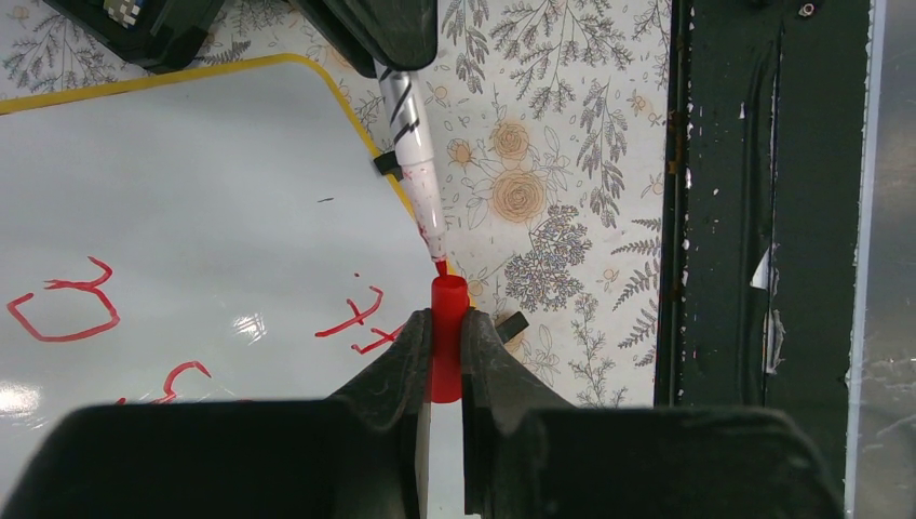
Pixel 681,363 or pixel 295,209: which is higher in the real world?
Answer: pixel 295,209
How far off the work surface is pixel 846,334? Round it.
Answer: about 0 cm
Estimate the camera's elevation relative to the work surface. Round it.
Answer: about 36 cm
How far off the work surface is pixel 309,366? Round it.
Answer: about 12 cm
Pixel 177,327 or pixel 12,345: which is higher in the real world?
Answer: pixel 12,345
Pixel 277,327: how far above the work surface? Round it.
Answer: about 12 cm
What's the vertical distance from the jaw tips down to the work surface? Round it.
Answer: about 21 cm
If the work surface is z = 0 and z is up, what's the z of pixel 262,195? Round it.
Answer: about 9 cm
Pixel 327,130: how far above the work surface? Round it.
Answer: about 5 cm
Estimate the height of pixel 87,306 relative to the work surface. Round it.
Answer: about 17 cm
